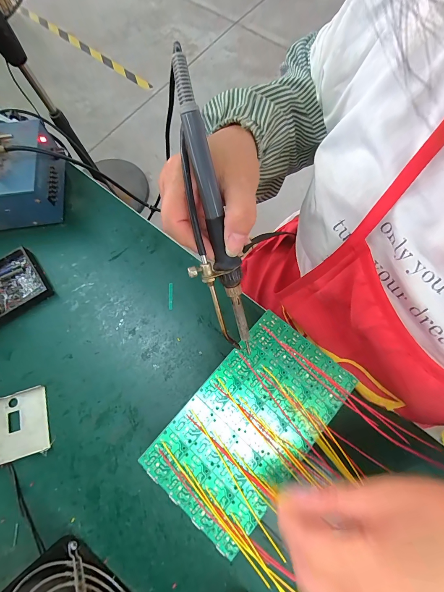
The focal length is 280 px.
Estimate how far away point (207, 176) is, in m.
0.195
